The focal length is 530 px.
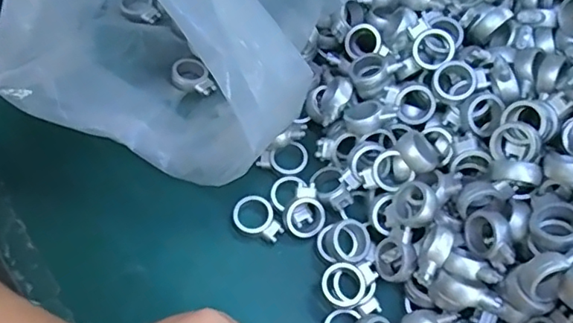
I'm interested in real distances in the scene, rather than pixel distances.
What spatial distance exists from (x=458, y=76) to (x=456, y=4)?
0.169ft

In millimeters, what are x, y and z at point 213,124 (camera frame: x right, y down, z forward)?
(-49, -24, 350)

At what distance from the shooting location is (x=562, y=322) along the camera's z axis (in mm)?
268

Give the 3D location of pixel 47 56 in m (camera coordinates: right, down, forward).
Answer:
(-0.136, -0.060, 0.302)

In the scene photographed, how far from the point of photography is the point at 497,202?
30.7cm

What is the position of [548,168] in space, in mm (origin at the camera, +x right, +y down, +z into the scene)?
(139, 4, 281)

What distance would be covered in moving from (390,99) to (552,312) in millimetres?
150

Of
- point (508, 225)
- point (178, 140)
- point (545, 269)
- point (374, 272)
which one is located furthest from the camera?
point (178, 140)

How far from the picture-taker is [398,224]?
1.027 ft

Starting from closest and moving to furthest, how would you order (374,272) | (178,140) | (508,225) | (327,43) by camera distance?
(508,225)
(374,272)
(178,140)
(327,43)

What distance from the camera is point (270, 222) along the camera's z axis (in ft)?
1.098

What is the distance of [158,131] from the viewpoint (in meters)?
0.348

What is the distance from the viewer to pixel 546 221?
0.286 meters

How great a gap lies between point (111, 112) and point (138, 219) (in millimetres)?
71

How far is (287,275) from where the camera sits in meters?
0.332

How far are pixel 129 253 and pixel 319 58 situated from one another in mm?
189

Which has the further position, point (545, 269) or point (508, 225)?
point (508, 225)

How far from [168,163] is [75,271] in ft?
0.288

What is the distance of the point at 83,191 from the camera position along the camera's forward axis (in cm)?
35.0

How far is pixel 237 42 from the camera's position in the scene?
25.2 centimetres

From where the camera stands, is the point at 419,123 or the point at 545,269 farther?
the point at 419,123

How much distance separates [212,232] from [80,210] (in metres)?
0.088

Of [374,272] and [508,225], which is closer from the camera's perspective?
[508,225]
